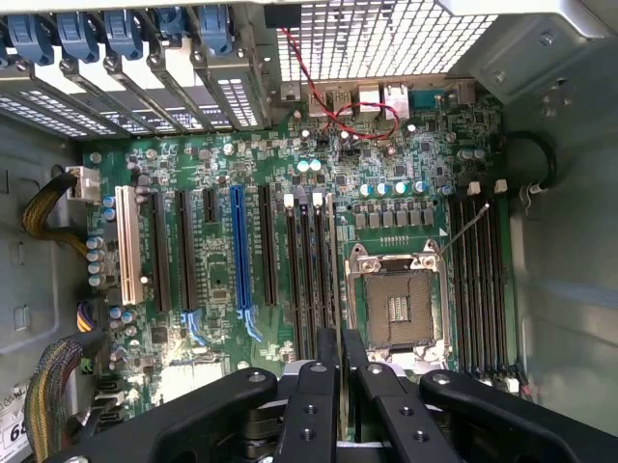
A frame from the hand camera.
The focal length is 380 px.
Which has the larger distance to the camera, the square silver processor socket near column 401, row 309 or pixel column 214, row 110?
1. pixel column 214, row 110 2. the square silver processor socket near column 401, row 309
2.

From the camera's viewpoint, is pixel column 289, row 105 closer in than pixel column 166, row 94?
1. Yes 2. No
2.

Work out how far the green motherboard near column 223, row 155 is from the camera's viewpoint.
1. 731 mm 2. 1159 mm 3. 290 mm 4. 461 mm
3.

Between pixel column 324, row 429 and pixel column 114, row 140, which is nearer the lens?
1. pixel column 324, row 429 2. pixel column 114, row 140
1.

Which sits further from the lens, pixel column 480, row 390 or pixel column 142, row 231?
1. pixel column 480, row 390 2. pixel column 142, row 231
2.

